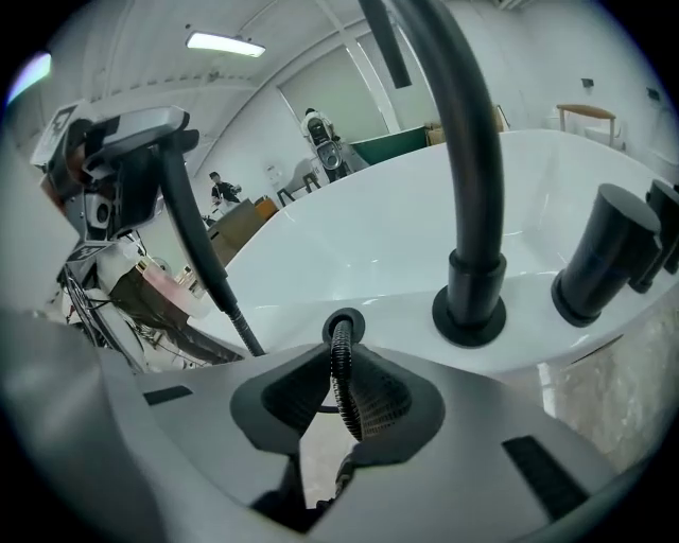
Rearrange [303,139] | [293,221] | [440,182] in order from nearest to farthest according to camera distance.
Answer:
[440,182]
[293,221]
[303,139]

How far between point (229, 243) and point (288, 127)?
328.5cm

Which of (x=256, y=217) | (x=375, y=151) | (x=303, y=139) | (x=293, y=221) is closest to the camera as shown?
(x=293, y=221)

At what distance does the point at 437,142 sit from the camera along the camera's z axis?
1458 mm

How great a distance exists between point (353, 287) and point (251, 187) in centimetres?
472.2

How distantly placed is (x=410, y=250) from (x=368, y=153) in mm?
2324

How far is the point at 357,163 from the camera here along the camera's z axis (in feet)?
9.80

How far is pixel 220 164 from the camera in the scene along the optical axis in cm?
366.5

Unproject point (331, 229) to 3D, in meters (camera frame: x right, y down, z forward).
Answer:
(-0.033, -0.196, 0.840)

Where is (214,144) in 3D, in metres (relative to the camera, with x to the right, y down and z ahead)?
(-3.505, -3.477, 3.246)

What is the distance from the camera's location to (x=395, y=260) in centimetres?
80.5

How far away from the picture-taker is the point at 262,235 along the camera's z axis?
71.6 centimetres

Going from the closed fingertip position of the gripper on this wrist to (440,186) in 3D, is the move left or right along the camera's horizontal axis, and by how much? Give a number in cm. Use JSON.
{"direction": "right", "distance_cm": 43.7}

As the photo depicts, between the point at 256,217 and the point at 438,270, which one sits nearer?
the point at 438,270

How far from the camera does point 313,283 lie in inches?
32.02

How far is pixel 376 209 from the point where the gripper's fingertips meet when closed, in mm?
711

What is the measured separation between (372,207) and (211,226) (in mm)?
1261

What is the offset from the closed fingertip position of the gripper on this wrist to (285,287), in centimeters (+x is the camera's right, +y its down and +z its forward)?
(-22.8, 4.5, 59.9)

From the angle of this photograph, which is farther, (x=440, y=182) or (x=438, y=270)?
(x=438, y=270)

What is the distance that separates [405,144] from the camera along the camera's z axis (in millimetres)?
2028

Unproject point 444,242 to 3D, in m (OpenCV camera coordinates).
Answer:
(0.506, -0.115, 0.681)

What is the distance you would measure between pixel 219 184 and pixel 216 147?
1.92 metres

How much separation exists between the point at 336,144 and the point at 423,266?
2.47 meters

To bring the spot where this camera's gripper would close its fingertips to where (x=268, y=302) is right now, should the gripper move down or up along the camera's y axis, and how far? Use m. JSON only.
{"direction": "down", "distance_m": 0.097}

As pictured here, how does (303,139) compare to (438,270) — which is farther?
(303,139)

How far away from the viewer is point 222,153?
11.202 feet

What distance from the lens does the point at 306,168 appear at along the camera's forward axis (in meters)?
1.51
